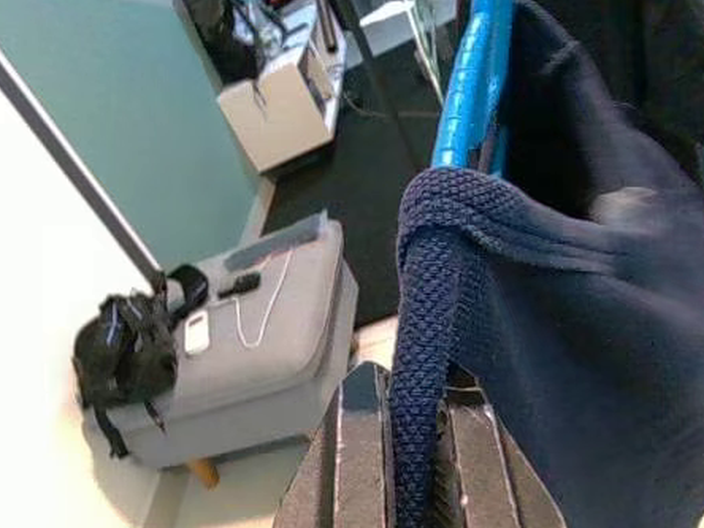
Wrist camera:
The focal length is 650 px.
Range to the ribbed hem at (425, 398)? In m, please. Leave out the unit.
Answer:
0.082
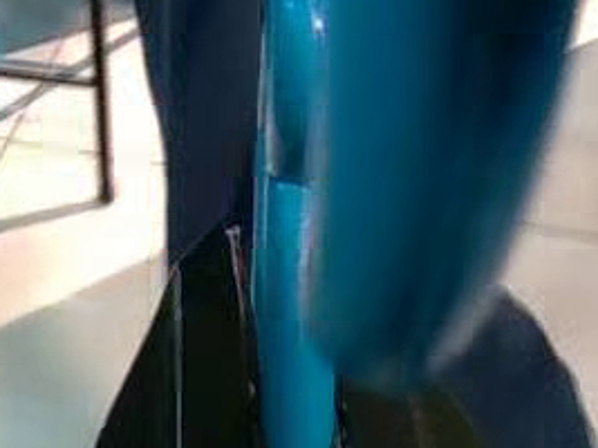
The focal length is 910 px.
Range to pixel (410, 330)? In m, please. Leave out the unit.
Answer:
0.064
